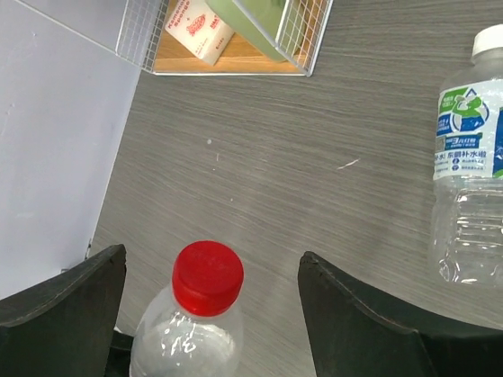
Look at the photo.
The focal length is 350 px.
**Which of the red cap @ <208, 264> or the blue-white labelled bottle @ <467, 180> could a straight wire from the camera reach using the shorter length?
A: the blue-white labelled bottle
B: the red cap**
B: the red cap

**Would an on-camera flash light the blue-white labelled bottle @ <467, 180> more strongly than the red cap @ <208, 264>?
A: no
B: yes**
A: no

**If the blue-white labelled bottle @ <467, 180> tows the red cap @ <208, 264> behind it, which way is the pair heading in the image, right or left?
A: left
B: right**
B: right

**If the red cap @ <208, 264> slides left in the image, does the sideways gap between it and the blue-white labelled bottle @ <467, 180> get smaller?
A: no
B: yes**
A: no

